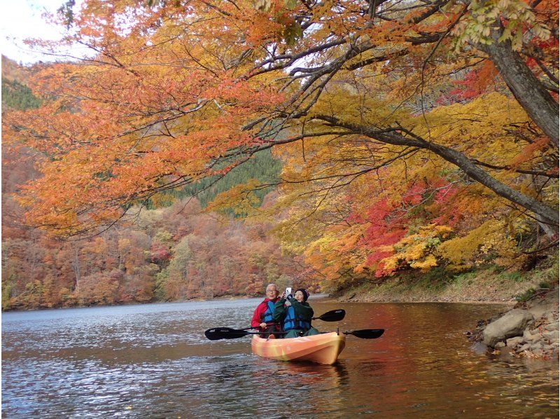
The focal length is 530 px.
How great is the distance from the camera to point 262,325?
11438mm

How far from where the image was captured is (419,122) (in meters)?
8.30

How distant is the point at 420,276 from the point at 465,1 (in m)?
21.0

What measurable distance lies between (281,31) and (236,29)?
0.93 metres

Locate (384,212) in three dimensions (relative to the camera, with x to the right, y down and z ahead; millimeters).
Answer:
(4508, 136, 23016)

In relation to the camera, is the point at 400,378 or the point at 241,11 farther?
the point at 400,378

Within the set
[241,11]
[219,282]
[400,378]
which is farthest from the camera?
[219,282]

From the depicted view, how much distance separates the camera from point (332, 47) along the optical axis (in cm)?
826

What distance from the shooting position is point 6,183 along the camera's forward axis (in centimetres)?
5562

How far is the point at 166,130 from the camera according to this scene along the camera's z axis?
25.3 ft

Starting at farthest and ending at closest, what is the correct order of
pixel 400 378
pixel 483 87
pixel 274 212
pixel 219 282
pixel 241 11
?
1. pixel 219 282
2. pixel 274 212
3. pixel 483 87
4. pixel 400 378
5. pixel 241 11

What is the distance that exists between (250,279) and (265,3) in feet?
187

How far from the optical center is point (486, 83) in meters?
8.77

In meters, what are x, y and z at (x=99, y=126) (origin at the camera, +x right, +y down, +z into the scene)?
(-2.23, -1.02, 6.59)

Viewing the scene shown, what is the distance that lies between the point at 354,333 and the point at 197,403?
4224mm

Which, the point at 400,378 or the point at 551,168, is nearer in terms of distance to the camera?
the point at 400,378

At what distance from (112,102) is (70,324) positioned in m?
24.7

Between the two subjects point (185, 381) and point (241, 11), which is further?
point (185, 381)

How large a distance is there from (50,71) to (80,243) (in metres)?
55.0

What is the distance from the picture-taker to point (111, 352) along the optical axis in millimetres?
14344

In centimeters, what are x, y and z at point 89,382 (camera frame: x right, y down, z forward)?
(-340, 309, 955)

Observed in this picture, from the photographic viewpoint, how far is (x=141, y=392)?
27.0 ft

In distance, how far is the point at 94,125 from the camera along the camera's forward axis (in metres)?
6.64
